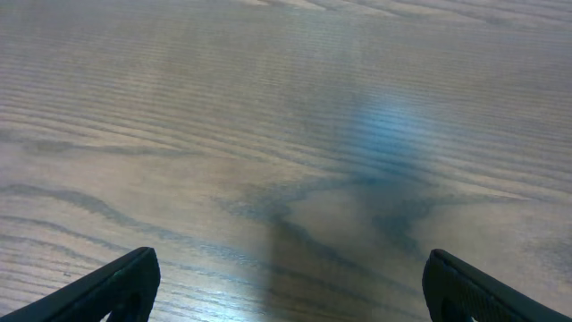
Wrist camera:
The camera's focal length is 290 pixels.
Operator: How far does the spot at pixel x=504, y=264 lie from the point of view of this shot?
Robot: Around 19 centimeters.
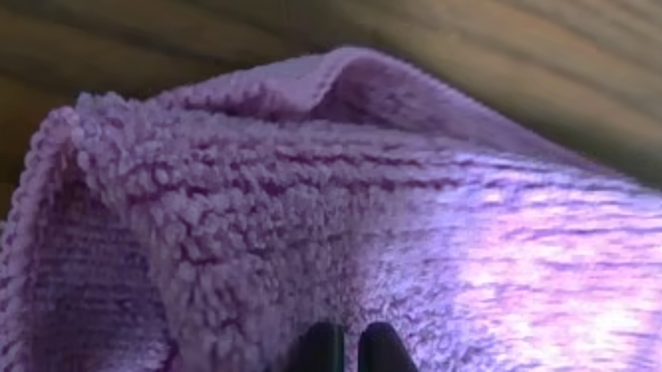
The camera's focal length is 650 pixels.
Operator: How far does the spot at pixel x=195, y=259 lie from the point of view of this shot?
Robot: Around 8 centimeters.
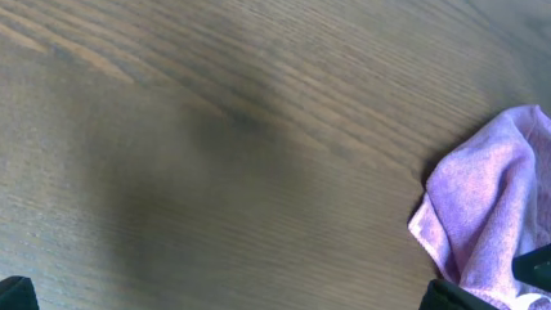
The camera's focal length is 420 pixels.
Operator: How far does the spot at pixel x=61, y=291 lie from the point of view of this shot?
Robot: Around 23 centimeters.
